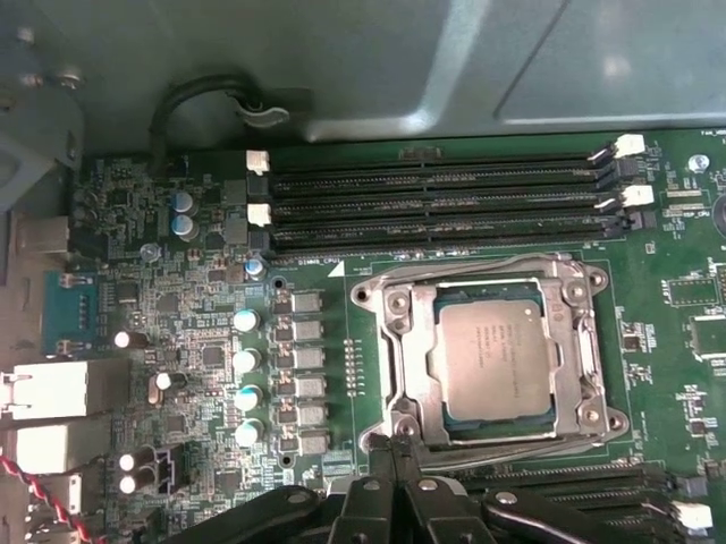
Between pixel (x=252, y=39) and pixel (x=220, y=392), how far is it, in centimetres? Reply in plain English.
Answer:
A straight line from pixel (x=220, y=392) to pixel (x=252, y=39) would be 12.1 centimetres long.
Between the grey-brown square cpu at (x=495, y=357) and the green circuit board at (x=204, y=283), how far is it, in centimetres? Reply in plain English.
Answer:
A straight line from the green circuit board at (x=204, y=283) to the grey-brown square cpu at (x=495, y=357) would be 11.4 centimetres long.
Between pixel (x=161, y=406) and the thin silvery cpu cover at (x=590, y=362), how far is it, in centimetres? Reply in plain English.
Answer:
A straight line from the thin silvery cpu cover at (x=590, y=362) to pixel (x=161, y=406) would be 16.2 centimetres long.
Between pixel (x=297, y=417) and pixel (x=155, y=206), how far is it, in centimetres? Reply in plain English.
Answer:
A straight line from pixel (x=155, y=206) to pixel (x=297, y=417) would be 10.0 centimetres long.
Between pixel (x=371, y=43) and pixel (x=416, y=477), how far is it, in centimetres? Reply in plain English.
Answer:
A straight line from pixel (x=416, y=477) to pixel (x=371, y=43) would be 12.5 centimetres long.
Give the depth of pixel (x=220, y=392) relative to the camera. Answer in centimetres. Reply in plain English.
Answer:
Pixel (x=220, y=392) is at a depth of 16.8 centimetres.
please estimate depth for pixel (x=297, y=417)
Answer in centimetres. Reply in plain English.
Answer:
The camera is separated from pixel (x=297, y=417) by 16.2 centimetres.
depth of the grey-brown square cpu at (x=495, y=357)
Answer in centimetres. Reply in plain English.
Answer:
Seen from the camera, the grey-brown square cpu at (x=495, y=357) lies at a depth of 16.5 centimetres.
